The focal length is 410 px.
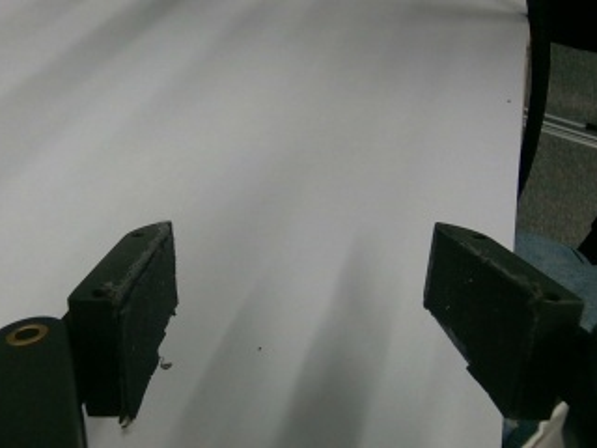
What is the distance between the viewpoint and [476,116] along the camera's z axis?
21.2cm

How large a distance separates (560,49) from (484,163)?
1.648 metres

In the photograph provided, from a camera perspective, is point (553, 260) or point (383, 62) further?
point (553, 260)

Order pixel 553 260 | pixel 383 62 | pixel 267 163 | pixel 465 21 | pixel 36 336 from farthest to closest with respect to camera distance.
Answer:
pixel 553 260 → pixel 465 21 → pixel 383 62 → pixel 267 163 → pixel 36 336

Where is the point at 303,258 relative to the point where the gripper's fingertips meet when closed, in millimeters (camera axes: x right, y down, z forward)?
(1, 5, 40)

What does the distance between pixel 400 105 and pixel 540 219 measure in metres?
0.992

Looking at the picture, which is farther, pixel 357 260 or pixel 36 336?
pixel 357 260

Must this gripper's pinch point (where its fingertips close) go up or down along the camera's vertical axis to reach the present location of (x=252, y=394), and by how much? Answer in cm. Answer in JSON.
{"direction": "down", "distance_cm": 4.5}

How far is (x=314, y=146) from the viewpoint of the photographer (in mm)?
187

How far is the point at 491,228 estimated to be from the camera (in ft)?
0.564

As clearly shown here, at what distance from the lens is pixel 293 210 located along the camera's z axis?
6.54 inches

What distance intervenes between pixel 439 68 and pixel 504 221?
104 mm

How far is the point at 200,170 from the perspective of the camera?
17.2 centimetres

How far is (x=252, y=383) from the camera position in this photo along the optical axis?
12.6cm

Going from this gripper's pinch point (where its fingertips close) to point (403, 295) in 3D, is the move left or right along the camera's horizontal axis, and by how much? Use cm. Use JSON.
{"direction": "right", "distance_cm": 3.7}

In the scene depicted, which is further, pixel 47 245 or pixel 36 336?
pixel 47 245

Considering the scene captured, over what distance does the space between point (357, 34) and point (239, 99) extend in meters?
0.093

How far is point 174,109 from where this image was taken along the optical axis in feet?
0.629

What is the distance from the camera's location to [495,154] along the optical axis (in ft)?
0.647

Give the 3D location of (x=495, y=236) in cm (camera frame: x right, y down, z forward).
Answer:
(7.9, 0.5, 17.0)

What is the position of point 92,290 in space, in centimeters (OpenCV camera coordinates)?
(-3.4, 1.1, 6.5)

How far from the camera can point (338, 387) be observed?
12.9 centimetres

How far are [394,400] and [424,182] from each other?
0.310ft

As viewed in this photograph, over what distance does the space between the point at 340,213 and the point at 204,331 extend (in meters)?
0.072

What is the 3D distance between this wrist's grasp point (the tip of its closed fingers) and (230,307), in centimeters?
4.1

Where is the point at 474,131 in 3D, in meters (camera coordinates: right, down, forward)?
(0.086, -0.045, 0.205)

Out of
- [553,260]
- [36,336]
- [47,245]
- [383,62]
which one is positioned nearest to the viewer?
[36,336]
